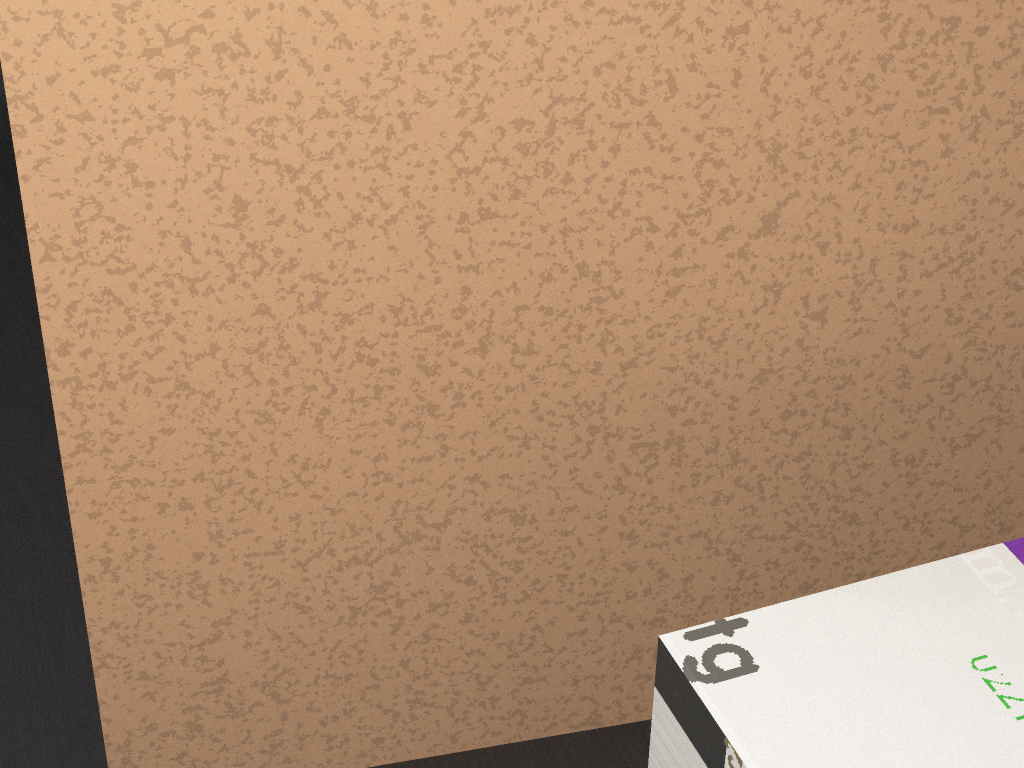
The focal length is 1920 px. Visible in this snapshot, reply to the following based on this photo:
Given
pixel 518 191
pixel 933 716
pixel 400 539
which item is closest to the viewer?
pixel 933 716

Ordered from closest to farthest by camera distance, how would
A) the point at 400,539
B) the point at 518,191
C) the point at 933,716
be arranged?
the point at 933,716
the point at 518,191
the point at 400,539

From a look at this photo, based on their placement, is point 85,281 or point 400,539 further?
point 400,539

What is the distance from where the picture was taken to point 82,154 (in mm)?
262

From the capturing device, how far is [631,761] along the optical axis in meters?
0.345

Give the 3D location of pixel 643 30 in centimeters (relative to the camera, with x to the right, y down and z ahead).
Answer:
(1.9, -5.0, 27.2)

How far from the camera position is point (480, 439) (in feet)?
1.006

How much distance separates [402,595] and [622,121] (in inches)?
3.60

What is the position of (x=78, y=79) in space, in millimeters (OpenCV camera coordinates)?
(-58, -40, 255)

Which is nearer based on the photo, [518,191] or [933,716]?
[933,716]

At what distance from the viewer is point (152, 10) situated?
9.94 inches

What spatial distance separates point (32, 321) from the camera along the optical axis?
0.458 metres

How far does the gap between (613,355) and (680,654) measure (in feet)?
0.180

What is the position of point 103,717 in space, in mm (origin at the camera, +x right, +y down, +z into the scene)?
(-68, 56, 321)

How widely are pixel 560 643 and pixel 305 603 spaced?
0.048 m

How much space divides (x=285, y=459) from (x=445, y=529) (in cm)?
3.2

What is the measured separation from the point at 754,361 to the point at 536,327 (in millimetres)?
39

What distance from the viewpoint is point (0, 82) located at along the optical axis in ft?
1.839

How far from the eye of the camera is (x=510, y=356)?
0.299 m

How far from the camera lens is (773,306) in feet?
1.002

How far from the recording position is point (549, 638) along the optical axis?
13.20 inches

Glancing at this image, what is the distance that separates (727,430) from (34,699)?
139 millimetres
